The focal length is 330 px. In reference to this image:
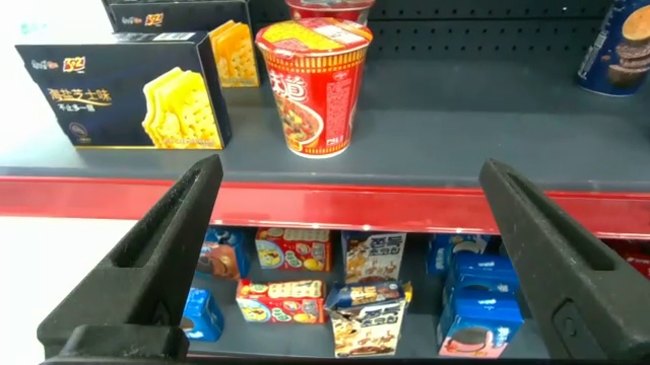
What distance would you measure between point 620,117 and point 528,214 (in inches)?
14.72

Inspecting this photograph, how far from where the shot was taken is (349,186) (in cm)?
28.5

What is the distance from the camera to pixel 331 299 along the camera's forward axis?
474mm

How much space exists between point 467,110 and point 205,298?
496 mm

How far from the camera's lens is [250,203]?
0.30 metres

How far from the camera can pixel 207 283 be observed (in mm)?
653

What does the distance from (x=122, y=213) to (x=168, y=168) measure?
0.231 feet

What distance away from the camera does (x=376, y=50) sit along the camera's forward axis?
48.3 centimetres

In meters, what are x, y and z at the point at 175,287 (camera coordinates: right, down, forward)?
(-0.040, 0.027, 0.087)

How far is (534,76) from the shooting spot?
436 mm

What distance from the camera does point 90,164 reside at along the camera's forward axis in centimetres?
31.0

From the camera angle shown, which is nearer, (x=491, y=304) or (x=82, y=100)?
(x=82, y=100)

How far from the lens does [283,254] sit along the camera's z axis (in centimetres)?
65.7

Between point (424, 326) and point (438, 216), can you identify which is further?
point (424, 326)

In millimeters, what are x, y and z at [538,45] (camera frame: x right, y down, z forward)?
(300, -201, 461)

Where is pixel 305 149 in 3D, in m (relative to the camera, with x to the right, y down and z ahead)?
(-0.019, -0.035, 0.306)

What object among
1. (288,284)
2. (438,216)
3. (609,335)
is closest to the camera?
(609,335)

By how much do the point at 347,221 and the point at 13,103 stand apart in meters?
0.44

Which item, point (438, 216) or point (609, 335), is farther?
point (438, 216)

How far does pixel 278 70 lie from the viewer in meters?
0.26

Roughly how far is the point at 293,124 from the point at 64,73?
20.2 cm

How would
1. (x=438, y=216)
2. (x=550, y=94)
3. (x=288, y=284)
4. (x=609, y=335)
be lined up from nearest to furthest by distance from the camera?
(x=609, y=335) → (x=438, y=216) → (x=550, y=94) → (x=288, y=284)

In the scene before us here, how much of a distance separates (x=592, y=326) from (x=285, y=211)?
244mm
